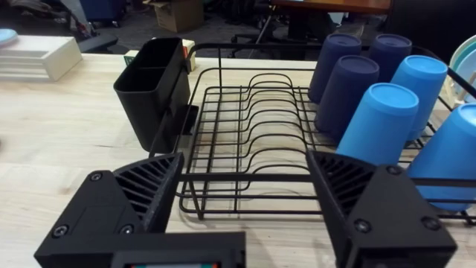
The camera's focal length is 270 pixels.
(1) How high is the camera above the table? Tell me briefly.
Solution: The camera is 0.284 m above the table.
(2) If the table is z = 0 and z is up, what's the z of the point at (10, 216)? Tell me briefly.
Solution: Relative to the table, the height of the point at (10, 216) is 0.000 m.
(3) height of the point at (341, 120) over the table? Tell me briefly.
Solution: The point at (341, 120) is 0.058 m above the table.
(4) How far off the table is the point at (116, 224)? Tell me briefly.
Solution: Relative to the table, the height of the point at (116, 224) is 0.198 m.
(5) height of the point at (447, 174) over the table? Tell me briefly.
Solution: Measured up from the table, the point at (447, 174) is at 0.065 m.
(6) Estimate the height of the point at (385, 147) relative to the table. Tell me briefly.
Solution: Relative to the table, the height of the point at (385, 147) is 0.075 m.
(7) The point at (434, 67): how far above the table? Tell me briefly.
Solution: The point at (434, 67) is 0.124 m above the table.
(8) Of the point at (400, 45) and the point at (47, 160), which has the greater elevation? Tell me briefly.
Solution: The one that's higher is the point at (400, 45).
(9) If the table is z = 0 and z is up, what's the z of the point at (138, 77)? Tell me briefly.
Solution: The point at (138, 77) is 0.109 m above the table.
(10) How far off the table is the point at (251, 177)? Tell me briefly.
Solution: Measured up from the table, the point at (251, 177) is at 0.097 m.
